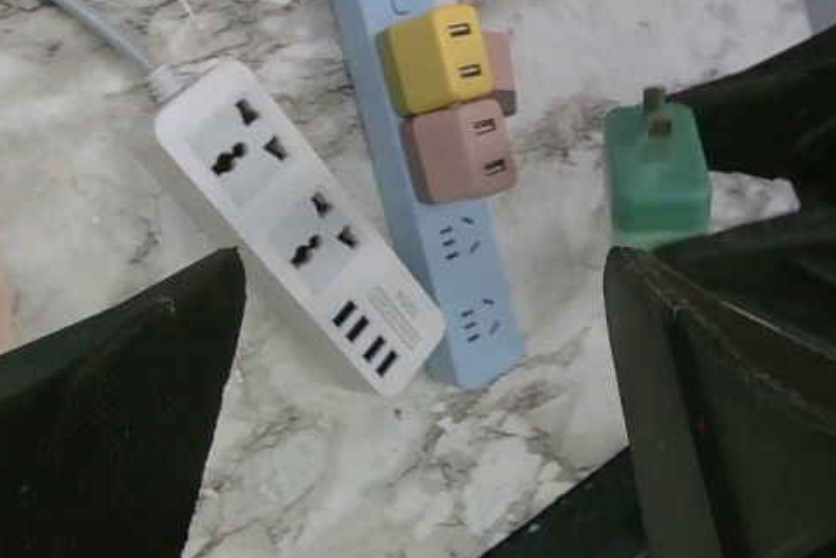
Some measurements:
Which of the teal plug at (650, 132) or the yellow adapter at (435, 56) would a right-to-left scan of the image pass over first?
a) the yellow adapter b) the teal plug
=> b) the teal plug
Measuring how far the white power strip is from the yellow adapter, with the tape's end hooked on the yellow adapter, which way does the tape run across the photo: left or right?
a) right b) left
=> b) left
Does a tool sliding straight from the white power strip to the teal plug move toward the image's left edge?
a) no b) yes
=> a) no
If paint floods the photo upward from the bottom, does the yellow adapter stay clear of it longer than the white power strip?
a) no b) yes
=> b) yes
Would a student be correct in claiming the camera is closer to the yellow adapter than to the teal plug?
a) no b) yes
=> a) no
